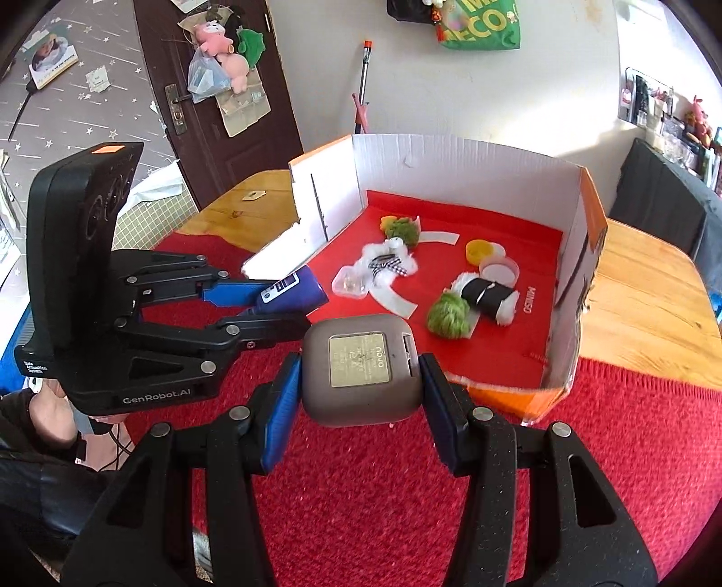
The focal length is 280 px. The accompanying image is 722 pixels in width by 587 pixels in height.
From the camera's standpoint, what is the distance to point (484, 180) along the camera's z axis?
0.265m

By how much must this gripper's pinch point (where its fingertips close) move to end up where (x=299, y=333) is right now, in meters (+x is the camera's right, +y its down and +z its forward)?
(-0.036, -0.010, 0.027)

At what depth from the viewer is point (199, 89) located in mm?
873

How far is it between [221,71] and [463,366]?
146.4cm

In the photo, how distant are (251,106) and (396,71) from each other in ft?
2.608

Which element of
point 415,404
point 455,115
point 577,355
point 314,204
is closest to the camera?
point 415,404

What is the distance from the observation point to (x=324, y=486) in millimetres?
149

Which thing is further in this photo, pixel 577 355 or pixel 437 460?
pixel 437 460

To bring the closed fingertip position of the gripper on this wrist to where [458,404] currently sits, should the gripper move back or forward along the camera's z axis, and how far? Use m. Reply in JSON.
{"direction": "back", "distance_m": 0.049}

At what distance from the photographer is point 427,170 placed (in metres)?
0.298

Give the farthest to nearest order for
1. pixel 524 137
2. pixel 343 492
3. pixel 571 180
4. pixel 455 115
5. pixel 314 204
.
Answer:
pixel 455 115 > pixel 524 137 > pixel 314 204 > pixel 571 180 > pixel 343 492

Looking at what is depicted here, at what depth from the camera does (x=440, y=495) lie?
133 millimetres

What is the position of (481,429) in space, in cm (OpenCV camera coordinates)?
(3.5, 4.1, 6.8)

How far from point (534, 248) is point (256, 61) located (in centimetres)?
155.3

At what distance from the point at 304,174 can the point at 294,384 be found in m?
0.237

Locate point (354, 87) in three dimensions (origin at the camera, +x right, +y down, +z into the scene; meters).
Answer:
(-0.024, -1.050, 1.185)

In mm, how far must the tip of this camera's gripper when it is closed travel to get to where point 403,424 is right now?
78

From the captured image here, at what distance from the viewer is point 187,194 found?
1058 millimetres

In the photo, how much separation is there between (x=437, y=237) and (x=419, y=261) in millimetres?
47

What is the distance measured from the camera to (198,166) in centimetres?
112.1

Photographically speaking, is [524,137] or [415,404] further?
[524,137]

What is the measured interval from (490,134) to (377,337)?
1.305 meters

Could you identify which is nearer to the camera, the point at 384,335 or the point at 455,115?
the point at 384,335

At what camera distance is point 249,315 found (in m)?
0.143

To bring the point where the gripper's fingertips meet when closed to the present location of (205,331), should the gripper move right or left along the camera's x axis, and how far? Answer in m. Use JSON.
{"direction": "left", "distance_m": 0.076}

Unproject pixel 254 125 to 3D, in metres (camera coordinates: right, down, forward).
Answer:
(-0.596, -0.921, 1.303)

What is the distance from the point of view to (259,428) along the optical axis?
70 mm
